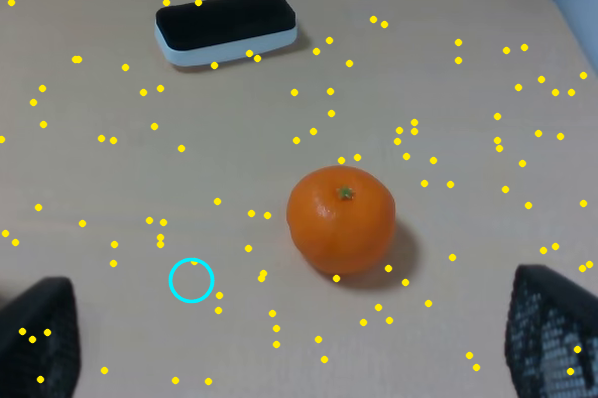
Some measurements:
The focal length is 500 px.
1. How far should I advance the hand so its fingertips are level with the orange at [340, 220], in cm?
20.7 cm
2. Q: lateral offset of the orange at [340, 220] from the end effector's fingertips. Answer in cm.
right 4.4 cm
